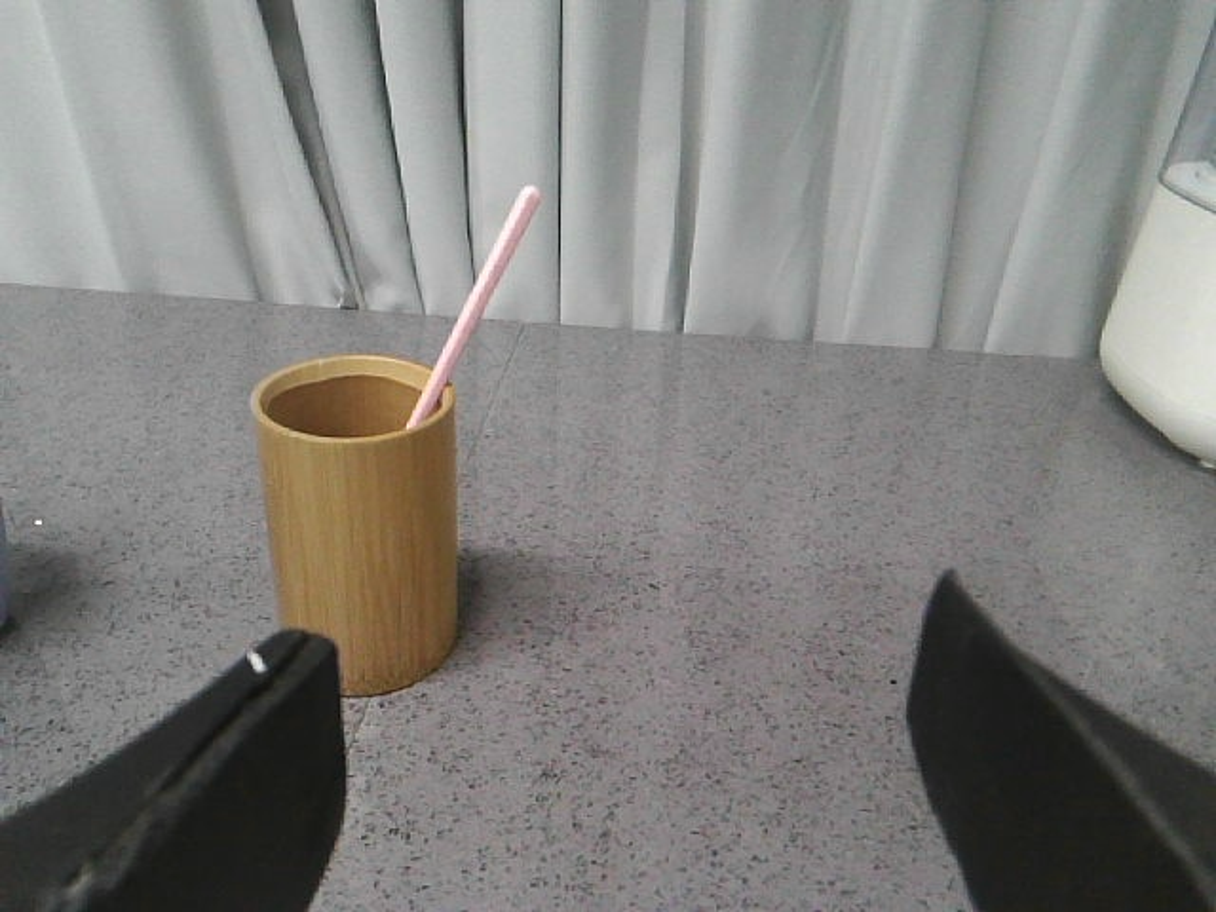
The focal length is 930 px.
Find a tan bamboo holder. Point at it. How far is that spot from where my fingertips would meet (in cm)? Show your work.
Where the fingertips would meet: pixel (625, 690), depth ≈ 11.7 cm
Tan bamboo holder: pixel (358, 523), depth ≈ 37.6 cm
Ahead = object depth − fingertip depth = 37.6 − 11.7 = 25.9 cm
Right of the fingertips ≈ -10.1 cm
Down from the fingertips ≈ 0.4 cm
Straight-line distance = √(ahead² + right² + down²) = √(25.9² + (-10.1)² + 0.4²) = 27.8 cm
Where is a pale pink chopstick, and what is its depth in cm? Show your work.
Pixel: (477, 303)
Edge pixels: (416, 429), (535, 186)
Span in the image = √((535 − 416)² + (429 − 186)²) = 271 px
Physical span ≈ 11.0 cm
Distance from the camera = focal length × physical span ÷ span in the image = 930 × 11.0 ÷ 271 = 37.7 cm
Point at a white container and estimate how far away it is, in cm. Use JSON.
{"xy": [1169, 314], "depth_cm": 63.9}
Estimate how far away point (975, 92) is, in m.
0.713
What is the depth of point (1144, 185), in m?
0.733
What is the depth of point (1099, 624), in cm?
49.0
